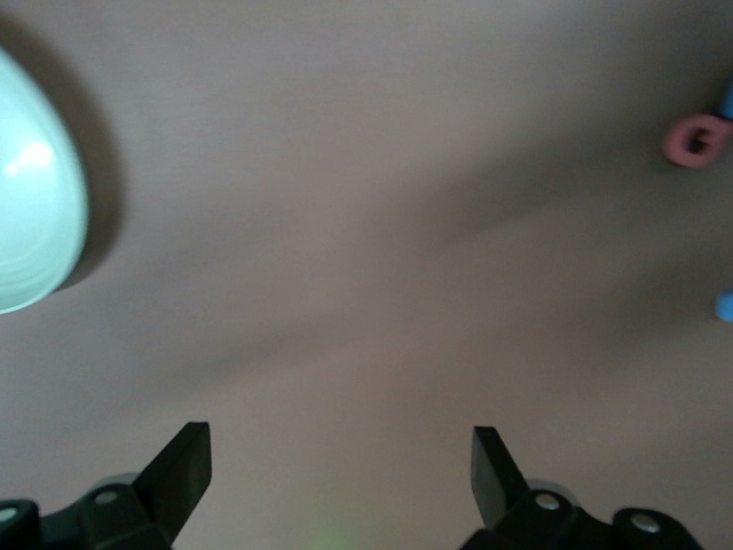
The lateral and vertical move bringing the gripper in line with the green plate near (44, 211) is 0.211 m left and 0.096 m up.
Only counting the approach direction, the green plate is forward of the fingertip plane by 0.142 m.
